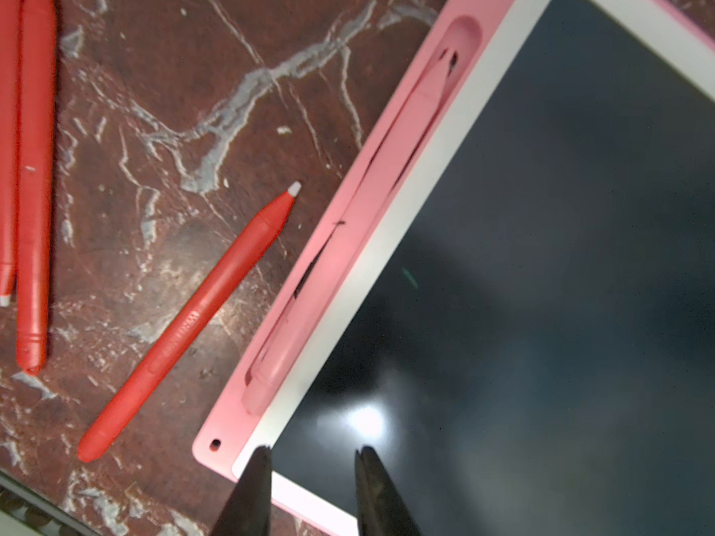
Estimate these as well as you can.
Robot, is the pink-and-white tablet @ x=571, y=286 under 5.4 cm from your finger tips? No.
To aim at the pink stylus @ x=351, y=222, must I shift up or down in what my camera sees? For the fingers to point right at the pink stylus @ x=351, y=222, the wrist-cam view says move up.
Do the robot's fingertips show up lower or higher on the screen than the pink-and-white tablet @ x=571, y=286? In the frame, the robot's fingertips appear lower than the pink-and-white tablet @ x=571, y=286.
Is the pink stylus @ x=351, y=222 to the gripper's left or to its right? To reach the pink stylus @ x=351, y=222, the hand has to go right.
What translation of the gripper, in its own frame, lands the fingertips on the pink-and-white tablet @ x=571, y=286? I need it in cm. The fingertips will meet the pink-and-white tablet @ x=571, y=286 after a gripper-frame move of 8.3 cm to the right, 3.4 cm up and 3.4 cm forward.
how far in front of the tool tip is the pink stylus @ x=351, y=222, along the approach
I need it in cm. The axial distance from the jaws to the pink stylus @ x=351, y=222 is 3.8 cm.
